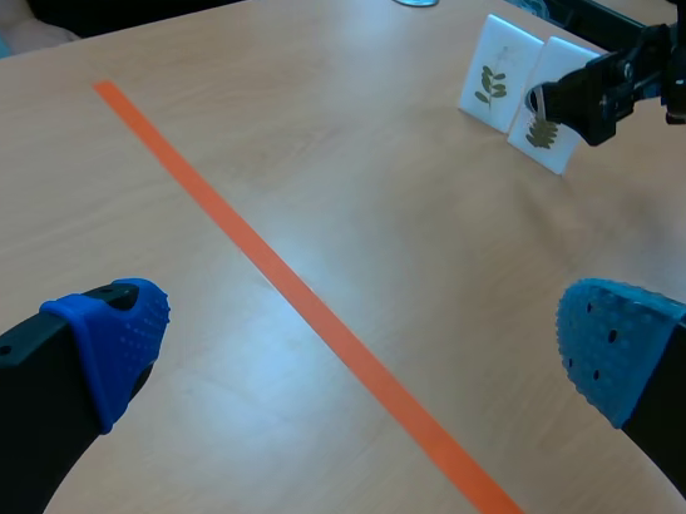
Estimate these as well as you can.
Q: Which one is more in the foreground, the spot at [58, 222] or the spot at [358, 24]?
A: the spot at [58, 222]
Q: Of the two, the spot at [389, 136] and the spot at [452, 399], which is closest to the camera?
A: the spot at [452, 399]
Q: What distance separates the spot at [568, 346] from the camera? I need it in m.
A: about 0.107m
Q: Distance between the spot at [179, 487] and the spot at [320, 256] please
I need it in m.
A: about 0.189m
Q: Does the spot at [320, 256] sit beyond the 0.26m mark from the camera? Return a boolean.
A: true
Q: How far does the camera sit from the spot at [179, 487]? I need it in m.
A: about 0.261m
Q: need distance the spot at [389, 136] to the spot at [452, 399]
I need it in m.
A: about 0.277m
